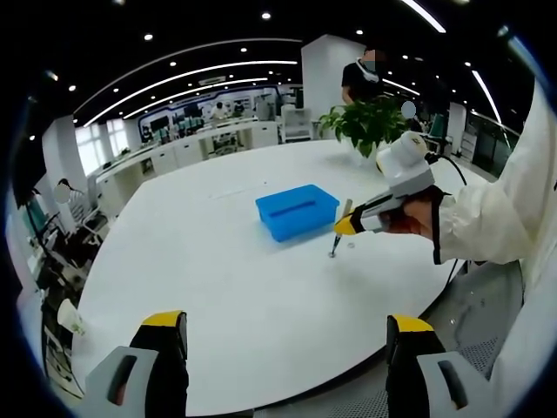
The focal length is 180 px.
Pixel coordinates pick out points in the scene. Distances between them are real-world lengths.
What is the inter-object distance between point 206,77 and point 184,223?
555.8 cm

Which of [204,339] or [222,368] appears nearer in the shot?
[222,368]

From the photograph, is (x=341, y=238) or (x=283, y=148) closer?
(x=341, y=238)

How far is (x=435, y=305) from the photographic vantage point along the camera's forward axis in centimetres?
23.2

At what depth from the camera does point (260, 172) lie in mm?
722

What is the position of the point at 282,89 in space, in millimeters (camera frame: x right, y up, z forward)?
(-191, 3948, 4267)

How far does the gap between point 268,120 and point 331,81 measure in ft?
4.310

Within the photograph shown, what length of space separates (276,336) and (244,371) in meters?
0.071

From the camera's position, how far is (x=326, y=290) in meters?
0.289

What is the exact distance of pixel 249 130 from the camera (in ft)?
7.978

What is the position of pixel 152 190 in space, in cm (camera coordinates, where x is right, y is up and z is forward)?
(-68.3, 17.8, 72.7)

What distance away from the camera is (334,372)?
179 millimetres

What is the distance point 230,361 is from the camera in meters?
0.195

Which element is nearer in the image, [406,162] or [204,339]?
[406,162]

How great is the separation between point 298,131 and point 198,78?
389.9 centimetres

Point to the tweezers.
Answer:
(336, 244)

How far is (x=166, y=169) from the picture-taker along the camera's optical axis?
6.945ft

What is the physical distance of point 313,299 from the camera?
0.911 ft
